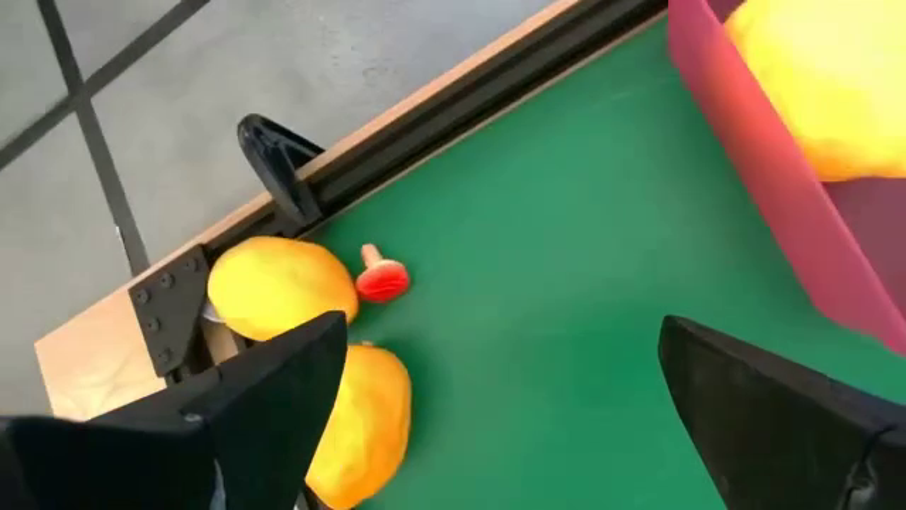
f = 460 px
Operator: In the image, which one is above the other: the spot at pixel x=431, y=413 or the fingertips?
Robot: The fingertips appear above the spot at pixel x=431, y=413 in the image.
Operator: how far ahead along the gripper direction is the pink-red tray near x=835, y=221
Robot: Around 0.053 m forward.
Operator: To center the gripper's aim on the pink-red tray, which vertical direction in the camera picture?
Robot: Move up in the image.
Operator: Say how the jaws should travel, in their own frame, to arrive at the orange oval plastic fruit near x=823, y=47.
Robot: To get to the orange oval plastic fruit near x=823, y=47: 0.125 m right, 0.072 m up and 0.088 m forward.
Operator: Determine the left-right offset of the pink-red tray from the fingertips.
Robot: Roughly 0.118 m right for the pink-red tray.
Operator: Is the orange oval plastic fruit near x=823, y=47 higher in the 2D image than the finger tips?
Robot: Yes.
